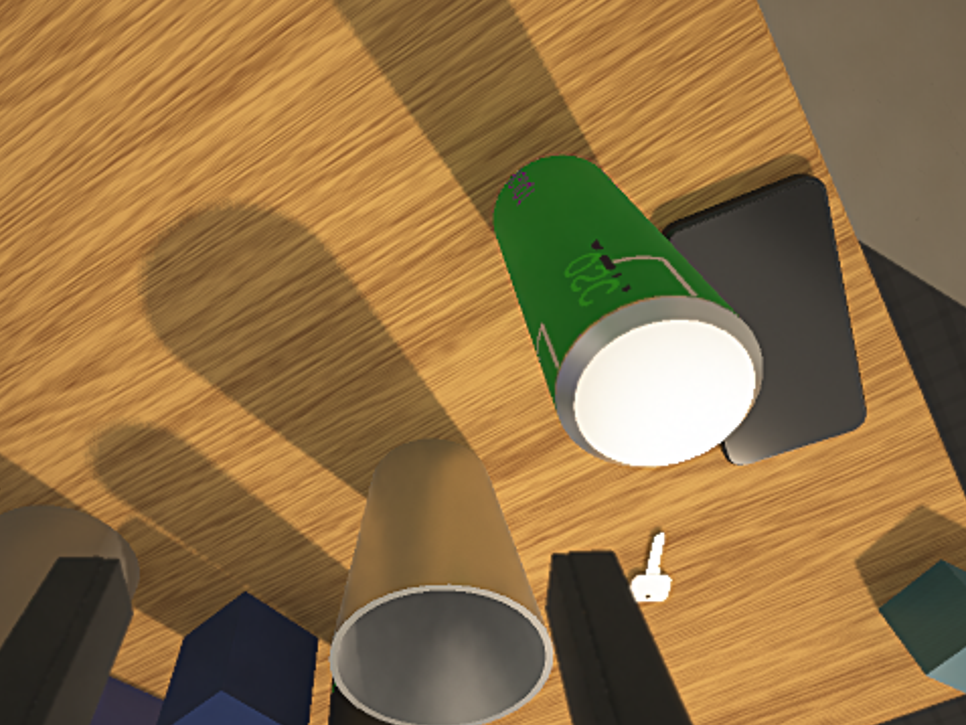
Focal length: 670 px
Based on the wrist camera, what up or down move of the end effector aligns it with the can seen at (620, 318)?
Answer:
0.3 inches up.
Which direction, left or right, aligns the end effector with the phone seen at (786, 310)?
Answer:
Right.
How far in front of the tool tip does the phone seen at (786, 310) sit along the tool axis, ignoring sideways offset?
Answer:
7.6 inches.
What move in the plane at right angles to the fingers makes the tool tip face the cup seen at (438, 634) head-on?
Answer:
1.2 inches right; 8.0 inches down.
